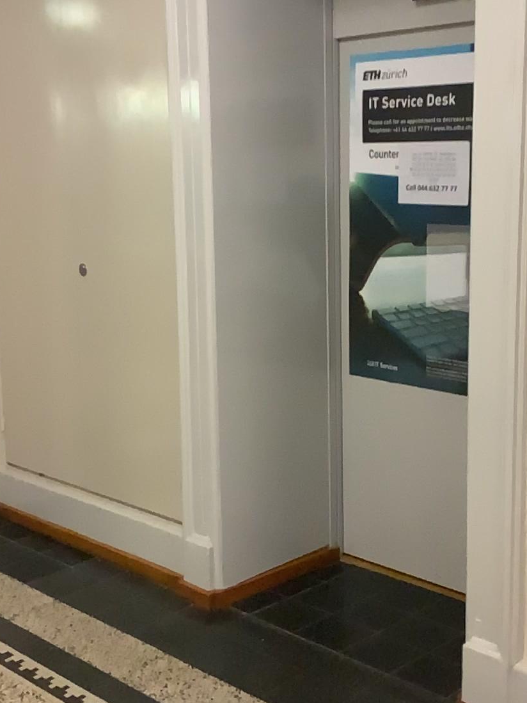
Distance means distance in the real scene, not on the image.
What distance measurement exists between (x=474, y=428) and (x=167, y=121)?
149 cm

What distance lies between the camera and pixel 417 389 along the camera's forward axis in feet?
11.9

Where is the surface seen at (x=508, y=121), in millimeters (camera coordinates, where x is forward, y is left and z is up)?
(2476, -603, 567)

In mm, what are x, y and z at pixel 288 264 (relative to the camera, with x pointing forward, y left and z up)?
(3666, -89, 313)

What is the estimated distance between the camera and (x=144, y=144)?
3545 millimetres

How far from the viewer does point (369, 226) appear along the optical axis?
3.72 m

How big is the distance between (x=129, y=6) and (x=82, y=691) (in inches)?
87.6

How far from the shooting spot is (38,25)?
391 centimetres

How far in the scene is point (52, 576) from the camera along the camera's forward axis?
12.7 feet

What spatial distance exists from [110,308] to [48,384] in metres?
0.59

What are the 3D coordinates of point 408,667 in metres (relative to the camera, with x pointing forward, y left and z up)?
(3.13, -0.44, -0.96)

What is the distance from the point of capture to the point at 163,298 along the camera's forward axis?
11.7ft

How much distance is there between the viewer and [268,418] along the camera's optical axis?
12.2 ft

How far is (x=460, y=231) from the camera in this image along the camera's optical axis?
3.42 metres

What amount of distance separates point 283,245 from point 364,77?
67 cm

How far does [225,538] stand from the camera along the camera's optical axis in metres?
3.60
